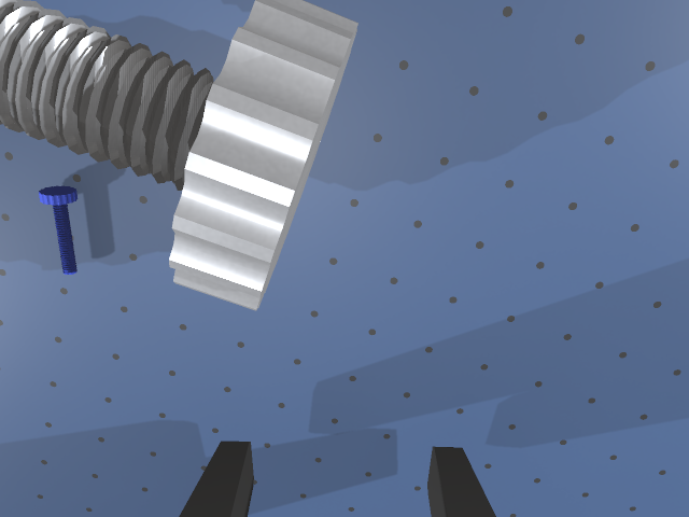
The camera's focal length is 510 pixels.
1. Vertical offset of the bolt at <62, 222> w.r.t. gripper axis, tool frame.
up by 6.2 centimetres
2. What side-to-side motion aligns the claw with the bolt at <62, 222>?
left by 6.1 centimetres
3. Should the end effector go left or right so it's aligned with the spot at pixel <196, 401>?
left
